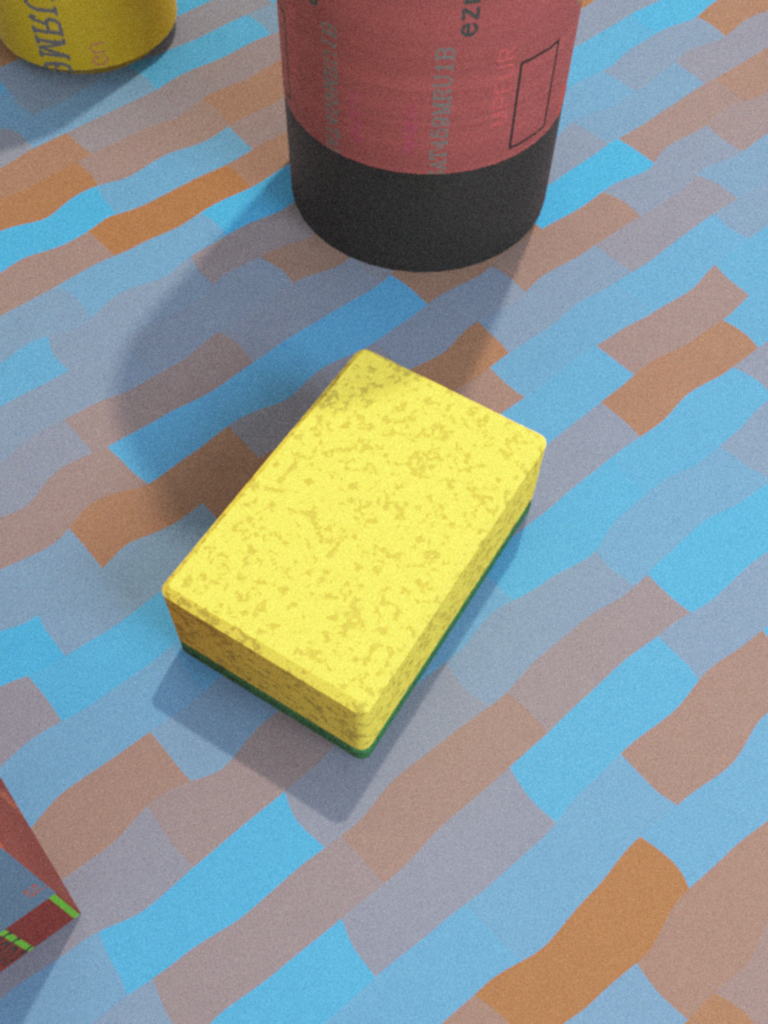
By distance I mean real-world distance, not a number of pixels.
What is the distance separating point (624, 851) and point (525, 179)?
0.20 meters

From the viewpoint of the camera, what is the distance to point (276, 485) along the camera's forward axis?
0.25 meters

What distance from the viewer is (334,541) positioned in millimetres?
245

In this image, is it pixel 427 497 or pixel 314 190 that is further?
pixel 314 190

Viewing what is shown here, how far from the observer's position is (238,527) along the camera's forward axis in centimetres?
24.7

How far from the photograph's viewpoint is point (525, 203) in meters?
0.33

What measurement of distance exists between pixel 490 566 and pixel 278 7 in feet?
0.56

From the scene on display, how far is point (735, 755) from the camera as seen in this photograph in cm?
25.5

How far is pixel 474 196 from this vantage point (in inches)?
12.36

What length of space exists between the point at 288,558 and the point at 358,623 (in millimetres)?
23

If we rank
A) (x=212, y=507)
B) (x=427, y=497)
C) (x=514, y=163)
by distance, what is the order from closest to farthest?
(x=427, y=497) → (x=212, y=507) → (x=514, y=163)

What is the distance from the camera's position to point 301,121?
313 millimetres

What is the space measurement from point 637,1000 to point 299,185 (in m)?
0.25

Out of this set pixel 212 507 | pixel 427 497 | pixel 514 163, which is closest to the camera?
pixel 427 497

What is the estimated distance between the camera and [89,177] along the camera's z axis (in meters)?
0.36

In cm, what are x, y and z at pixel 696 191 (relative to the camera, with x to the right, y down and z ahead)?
(10.8, -11.0, 35.9)

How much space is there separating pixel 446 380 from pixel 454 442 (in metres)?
0.06

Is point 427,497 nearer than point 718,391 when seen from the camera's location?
Yes

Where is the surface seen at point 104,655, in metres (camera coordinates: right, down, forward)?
(-0.071, 0.037, 0.266)

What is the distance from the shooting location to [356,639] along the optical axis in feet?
0.76

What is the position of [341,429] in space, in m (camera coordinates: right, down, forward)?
(-0.011, -0.021, 0.262)

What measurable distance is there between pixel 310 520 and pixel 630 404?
115mm
